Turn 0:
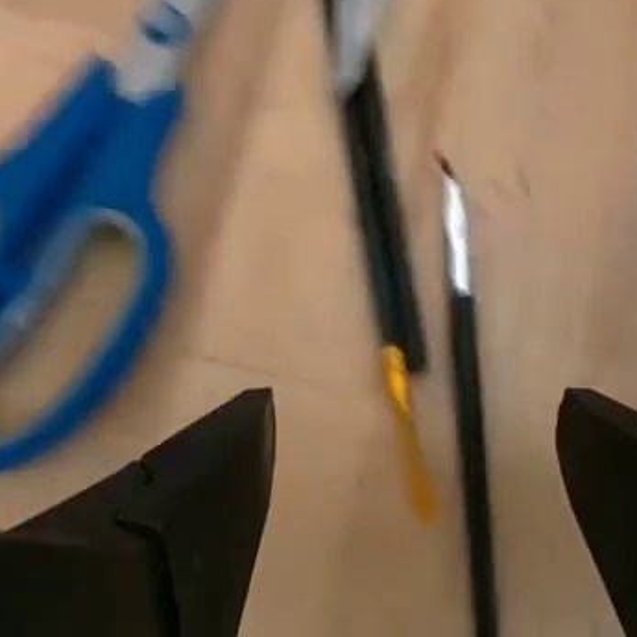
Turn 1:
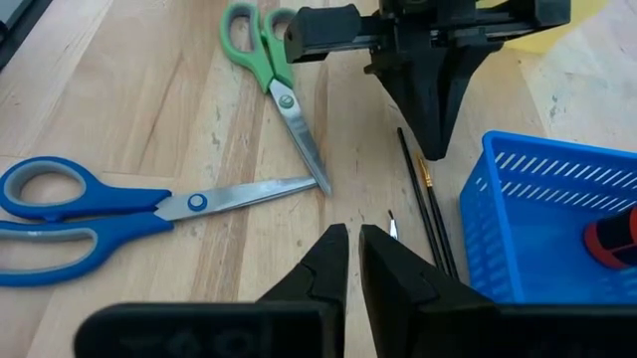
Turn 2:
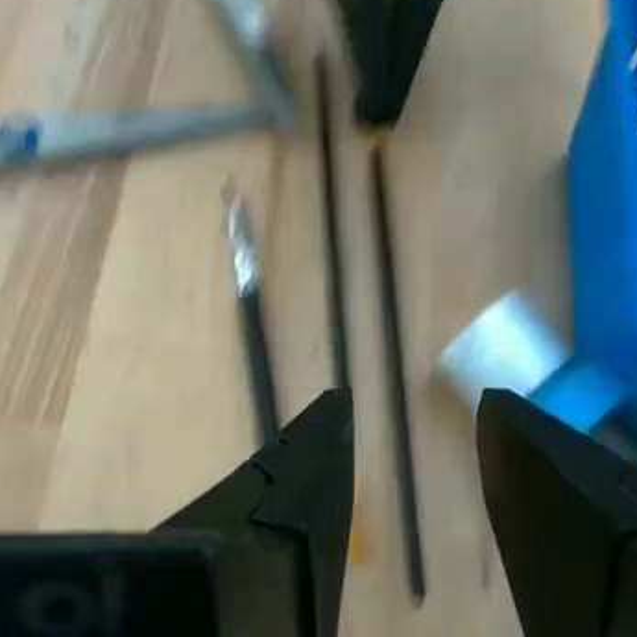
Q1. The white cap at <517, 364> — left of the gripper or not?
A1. no

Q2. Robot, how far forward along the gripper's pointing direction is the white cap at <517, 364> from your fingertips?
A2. 1.0 inches

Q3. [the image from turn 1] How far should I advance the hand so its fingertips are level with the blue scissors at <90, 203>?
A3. 2.5 inches

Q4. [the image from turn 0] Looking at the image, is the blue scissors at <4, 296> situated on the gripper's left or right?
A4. left

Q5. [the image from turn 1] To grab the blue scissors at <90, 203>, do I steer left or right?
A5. left

